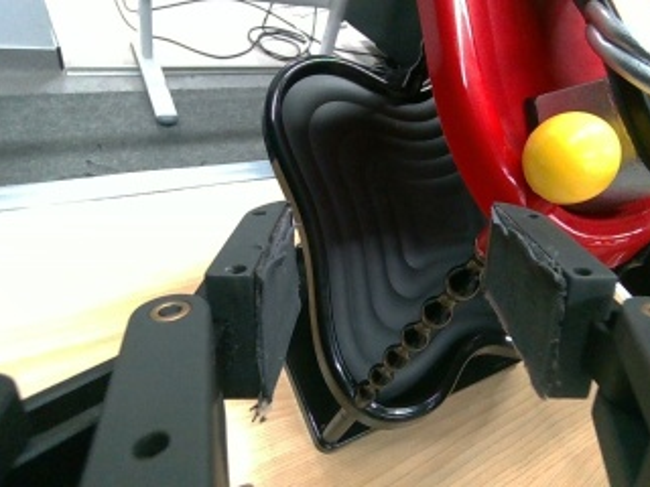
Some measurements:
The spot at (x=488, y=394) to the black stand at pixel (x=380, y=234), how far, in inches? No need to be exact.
9 inches.
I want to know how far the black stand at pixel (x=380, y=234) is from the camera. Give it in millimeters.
372 millimeters.
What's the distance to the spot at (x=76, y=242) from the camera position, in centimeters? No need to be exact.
46 centimeters.
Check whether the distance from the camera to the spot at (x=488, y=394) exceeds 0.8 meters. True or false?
False.
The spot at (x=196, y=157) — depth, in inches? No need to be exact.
58 inches.
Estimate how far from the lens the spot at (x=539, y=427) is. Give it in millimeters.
461 millimeters.
